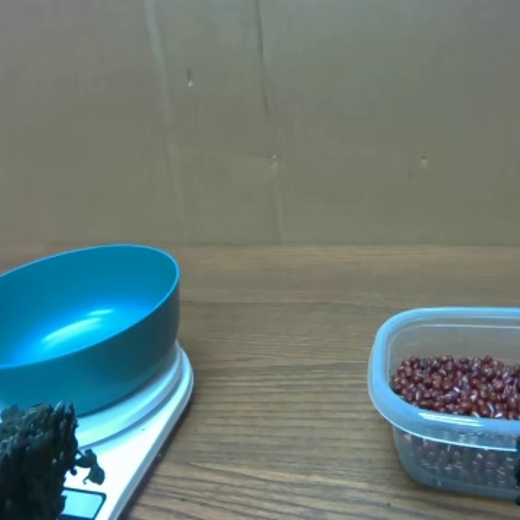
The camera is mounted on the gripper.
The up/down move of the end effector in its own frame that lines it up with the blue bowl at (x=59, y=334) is 15.3 cm down.
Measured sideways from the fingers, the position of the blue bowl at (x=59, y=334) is 21.1 cm left.
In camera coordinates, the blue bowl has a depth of 39.7 cm.
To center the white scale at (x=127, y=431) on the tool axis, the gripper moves 12.2 cm left and 16.8 cm down.
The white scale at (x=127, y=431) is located 26.7 cm from the end effector's fingertips.
